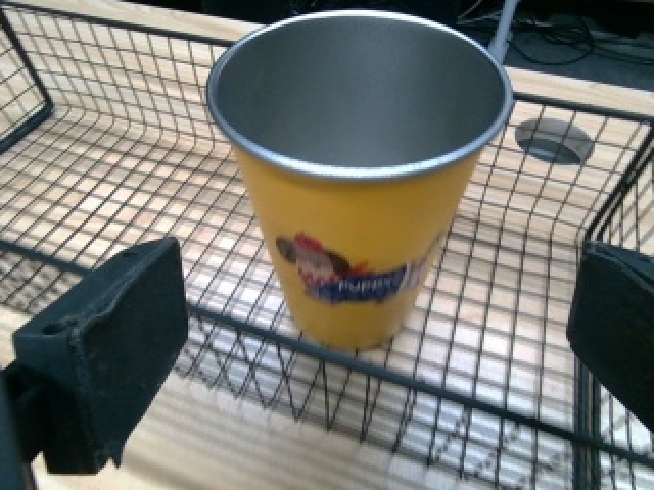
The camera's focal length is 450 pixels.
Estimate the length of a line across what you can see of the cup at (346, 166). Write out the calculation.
True span: about 7.6 cm
Endpoints: (208, 97), (451, 219)
Span in the image = sqrt((451 - 208)^2 + (219 - 97)^2) = 272 px
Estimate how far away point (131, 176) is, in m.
0.272
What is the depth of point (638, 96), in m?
0.322
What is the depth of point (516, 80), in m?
0.337
